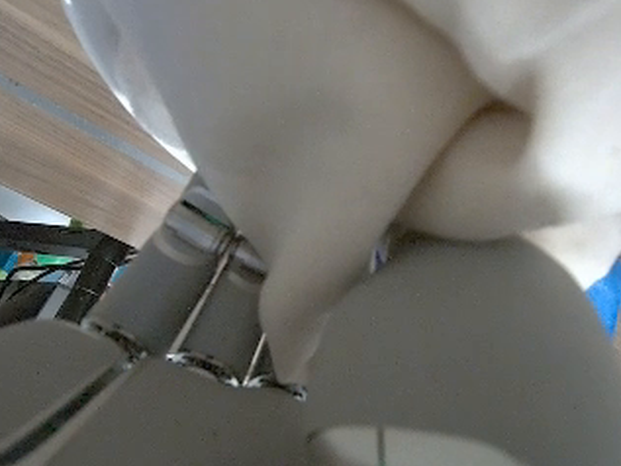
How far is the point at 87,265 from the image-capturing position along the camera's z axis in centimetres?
59.6

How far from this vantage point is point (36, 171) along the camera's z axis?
0.45 m

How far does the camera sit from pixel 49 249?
2.097 feet

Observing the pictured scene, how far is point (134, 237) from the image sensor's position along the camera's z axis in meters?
0.53

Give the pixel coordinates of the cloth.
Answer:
(520,63)
